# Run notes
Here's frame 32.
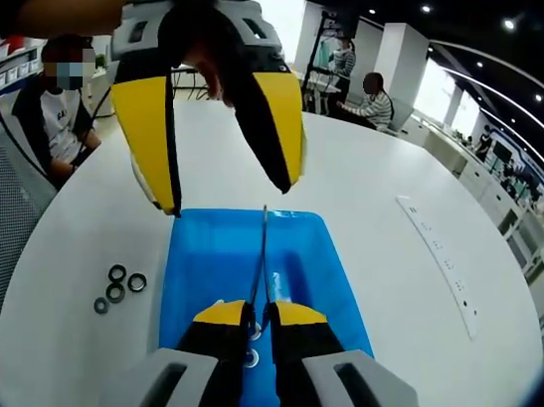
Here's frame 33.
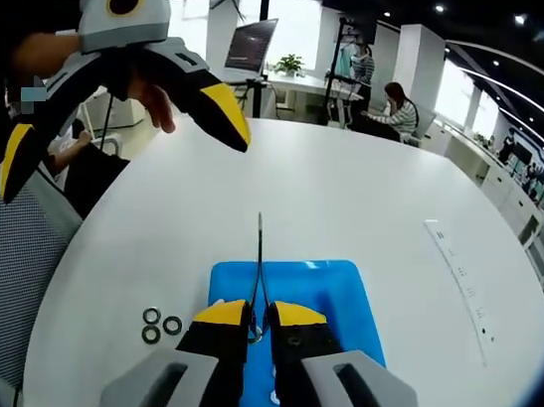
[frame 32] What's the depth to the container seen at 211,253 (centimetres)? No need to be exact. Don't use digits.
eighteen centimetres
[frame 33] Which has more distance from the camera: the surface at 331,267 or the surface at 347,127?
the surface at 347,127
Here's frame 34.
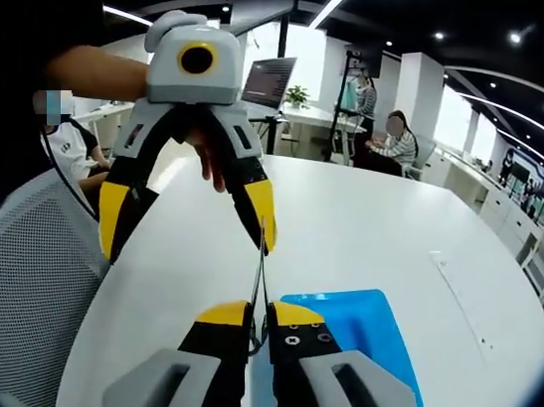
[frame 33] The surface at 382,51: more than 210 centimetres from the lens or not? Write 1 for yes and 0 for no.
1
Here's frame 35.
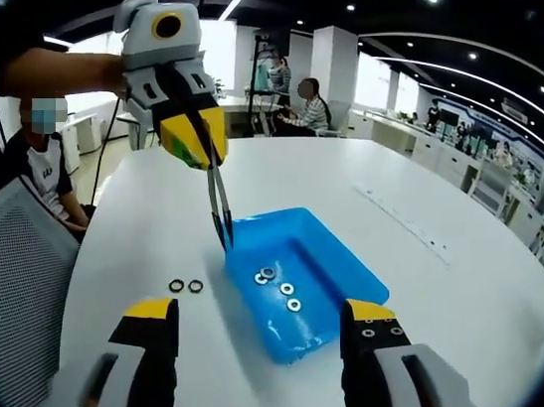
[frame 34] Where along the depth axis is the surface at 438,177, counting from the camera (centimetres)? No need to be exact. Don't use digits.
two hundred thirty-two centimetres
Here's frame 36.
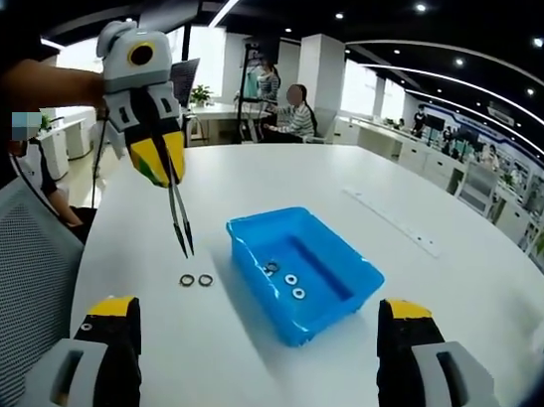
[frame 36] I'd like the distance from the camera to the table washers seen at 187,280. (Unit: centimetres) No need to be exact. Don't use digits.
twenty-three centimetres
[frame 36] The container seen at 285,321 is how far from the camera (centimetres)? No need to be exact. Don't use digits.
sixteen centimetres
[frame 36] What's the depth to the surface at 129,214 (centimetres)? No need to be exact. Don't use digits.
thirty-three centimetres
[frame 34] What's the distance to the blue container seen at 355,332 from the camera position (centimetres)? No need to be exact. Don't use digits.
twenty centimetres
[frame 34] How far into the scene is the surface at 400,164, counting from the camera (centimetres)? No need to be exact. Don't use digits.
one hundred eighty-four centimetres
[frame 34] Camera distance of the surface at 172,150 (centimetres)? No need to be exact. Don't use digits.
two hundred seventy-one centimetres
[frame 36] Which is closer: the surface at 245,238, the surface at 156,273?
the surface at 156,273
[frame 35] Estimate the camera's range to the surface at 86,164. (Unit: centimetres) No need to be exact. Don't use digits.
two hundred twenty-nine centimetres
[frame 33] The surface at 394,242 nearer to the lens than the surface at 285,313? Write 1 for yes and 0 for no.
0
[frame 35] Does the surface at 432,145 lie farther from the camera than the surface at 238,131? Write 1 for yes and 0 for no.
0
